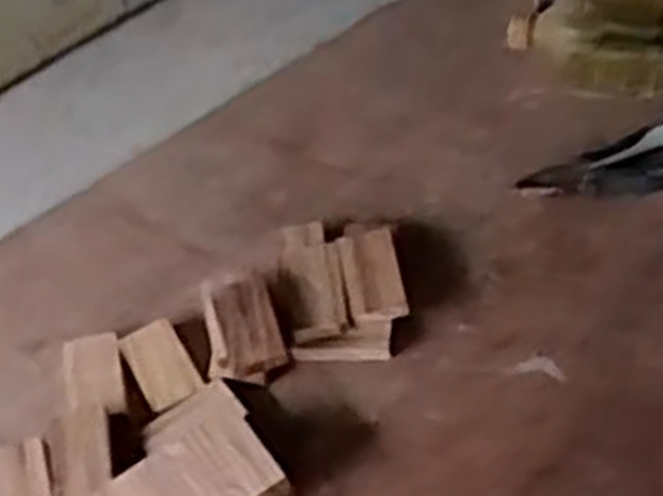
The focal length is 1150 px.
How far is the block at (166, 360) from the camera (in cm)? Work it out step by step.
Edge pixels: (141, 327), (181, 401)
True span ≈ 6.9 cm
Span in pixels = √((181 − 141)² + (401 − 327)²) = 84 px
Distance from the camera = focal length × true span ÷ span in pixels = 1150 × 6.9 ÷ 84 = 94.5 cm
